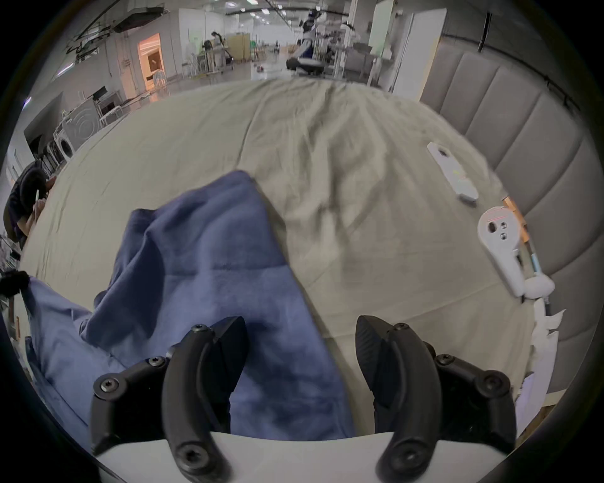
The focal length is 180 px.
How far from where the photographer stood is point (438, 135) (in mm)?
308

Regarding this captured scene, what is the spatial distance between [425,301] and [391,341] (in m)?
0.082

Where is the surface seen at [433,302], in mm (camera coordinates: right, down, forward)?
(112, 52, 121)

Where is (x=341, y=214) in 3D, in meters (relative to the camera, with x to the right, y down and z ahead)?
(0.035, -0.025, 0.156)

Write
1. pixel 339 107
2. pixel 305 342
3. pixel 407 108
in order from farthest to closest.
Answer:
pixel 407 108
pixel 339 107
pixel 305 342

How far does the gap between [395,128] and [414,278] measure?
305 mm

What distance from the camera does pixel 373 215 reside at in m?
0.159

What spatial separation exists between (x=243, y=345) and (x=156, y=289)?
0.088 meters

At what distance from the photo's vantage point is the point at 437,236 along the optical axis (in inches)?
6.09

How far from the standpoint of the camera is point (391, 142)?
0.782 feet

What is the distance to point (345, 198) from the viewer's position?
6.53 inches

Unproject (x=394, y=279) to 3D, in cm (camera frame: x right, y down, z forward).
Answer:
(7.4, 3.0, 13.0)

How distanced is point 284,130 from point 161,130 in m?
0.264

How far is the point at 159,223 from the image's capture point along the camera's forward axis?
0.129 m

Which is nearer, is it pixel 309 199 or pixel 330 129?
pixel 309 199

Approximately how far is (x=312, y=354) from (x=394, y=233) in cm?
12.3

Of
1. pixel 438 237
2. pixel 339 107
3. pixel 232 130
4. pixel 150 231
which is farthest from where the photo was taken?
pixel 339 107

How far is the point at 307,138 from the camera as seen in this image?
0.715 feet

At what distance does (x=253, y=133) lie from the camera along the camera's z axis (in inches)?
8.63

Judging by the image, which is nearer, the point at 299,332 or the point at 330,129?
the point at 299,332

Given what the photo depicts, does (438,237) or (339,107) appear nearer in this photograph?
(438,237)

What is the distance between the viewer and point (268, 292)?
0.118 metres
